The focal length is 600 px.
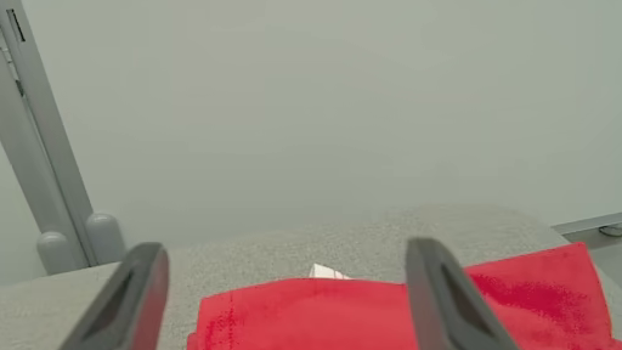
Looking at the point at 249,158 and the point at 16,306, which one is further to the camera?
the point at 249,158

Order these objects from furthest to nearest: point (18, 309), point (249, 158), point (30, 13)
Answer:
1. point (249, 158)
2. point (30, 13)
3. point (18, 309)

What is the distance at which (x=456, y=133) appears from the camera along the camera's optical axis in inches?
29.89

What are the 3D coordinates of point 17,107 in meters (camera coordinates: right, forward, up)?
(-0.314, 0.621, 0.073)

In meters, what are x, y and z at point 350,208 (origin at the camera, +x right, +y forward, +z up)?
(0.051, 0.780, -0.044)

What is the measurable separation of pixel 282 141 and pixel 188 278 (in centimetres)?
34.4

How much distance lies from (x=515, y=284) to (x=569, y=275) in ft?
0.083

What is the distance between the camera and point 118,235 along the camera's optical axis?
28.50 inches

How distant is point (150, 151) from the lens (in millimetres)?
680

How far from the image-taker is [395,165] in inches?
30.09

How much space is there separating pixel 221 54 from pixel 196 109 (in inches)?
2.75

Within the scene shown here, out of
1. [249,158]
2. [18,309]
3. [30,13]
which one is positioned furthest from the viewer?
[249,158]

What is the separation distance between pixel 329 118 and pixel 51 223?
35.5 cm

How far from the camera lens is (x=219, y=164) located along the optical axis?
0.707 m

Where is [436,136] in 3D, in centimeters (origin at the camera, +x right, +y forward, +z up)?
(15.5, 75.4, 4.6)

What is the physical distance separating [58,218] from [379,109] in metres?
0.404

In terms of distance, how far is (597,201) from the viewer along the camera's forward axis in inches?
34.59

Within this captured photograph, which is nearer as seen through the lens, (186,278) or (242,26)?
(186,278)

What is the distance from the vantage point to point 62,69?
617 mm

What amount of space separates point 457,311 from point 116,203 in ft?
2.184

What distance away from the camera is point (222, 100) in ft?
2.198

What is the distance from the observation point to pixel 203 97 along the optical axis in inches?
26.12
